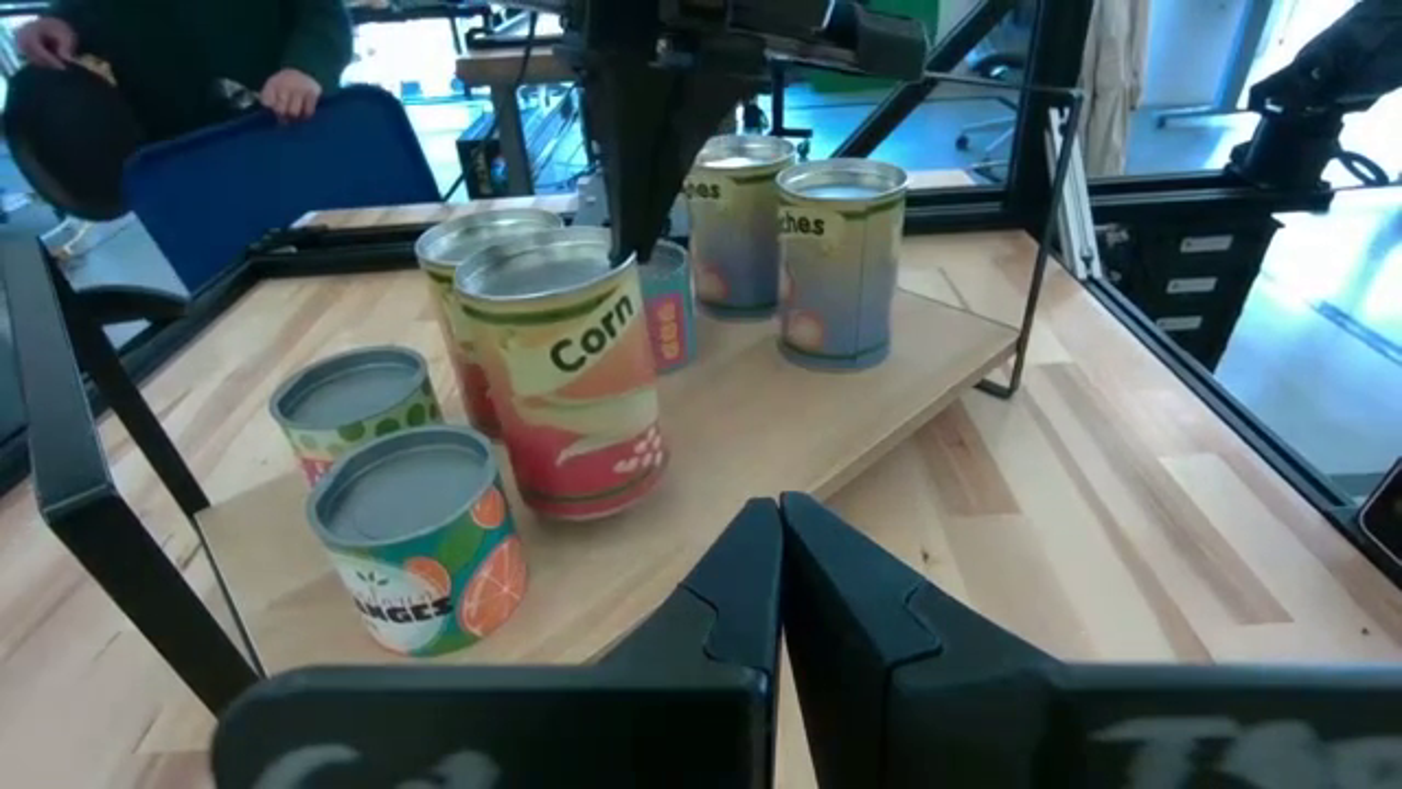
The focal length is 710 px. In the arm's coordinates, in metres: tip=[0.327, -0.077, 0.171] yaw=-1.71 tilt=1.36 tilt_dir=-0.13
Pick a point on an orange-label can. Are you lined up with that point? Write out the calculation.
Orange-label can: pixel (417, 538)
Going straight down, the gripper lands: below the image
Error right in the image ≈ -0.108 m
Error up in the image ≈ 0.087 m
Image right, in the arm's axes = (cos(yaw), sin(yaw)) = (cos(-1.71), sin(-1.71)) = (-0.139, -0.990)
Image up, in the arm's axes = (-sin(yaw), cos(yaw)) = (0.990, -0.139)
Move = error right × image right + error up × image up = -0.108 × (-0.139, -0.990) + 0.087 × (0.990, -0.139) = (0.101, 0.095) m
Target = tip + move = (0.327, -0.077) + (0.101, 0.095) = (0.428, 0.018) m
Length of the move = √(0.101² + 0.095²) = 0.139 m
Lined up (within 0.02 m)? 0.139 ≥ 0.02, so no
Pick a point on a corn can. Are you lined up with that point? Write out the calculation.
Corn can: pixel (575, 384)
Going straight down, the gripper lands: below the image
Error right in the image ≈ -0.063 m
Error up in the image ≈ 0.144 m
Image right, in the arm's axes = (cos(yaw), sin(yaw)) = (cos(-1.71), sin(-1.71)) = (-0.139, -0.990)
Image up, in the arm's axes = (-sin(yaw), cos(yaw)) = (0.990, -0.139)
Move = error right × image right + error up × image up = -0.063 × (-0.139, -0.990) + 0.144 × (0.990, -0.139) = (0.151, 0.042) m
Target = tip + move = (0.327, -0.077) + (0.151, 0.042) = (0.478, -0.035) m
Length of the move = √(0.151² + 0.042²) = 0.157 m
Lined up (within 0.02 m)? 0.157 ≥ 0.02, so no
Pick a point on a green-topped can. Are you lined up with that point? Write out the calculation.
Green-topped can: pixel (351, 406)
Going straight down, the gripper lands: below the image
Error right in the image ≈ -0.165 m
Error up in the image ≈ 0.169 m
Image right, in the arm's axes = (cos(yaw), sin(yaw)) = (cos(-1.71), sin(-1.71)) = (-0.139, -0.990)
Image up, in the arm's axes = (-sin(yaw), cos(yaw)) = (0.990, -0.139)
Move = error right × image right + error up × image up = -0.165 × (-0.139, -0.990) + 0.169 × (0.990, -0.139) = (0.190, 0.140) m
Target = tip + move = (0.327, -0.077) + (0.190, 0.140) = (0.517, 0.063) m
Length of the move = √(0.190² + 0.140²) = 0.236 m
Lined up (within 0.02 m)? 0.236 ≥ 0.02, so no
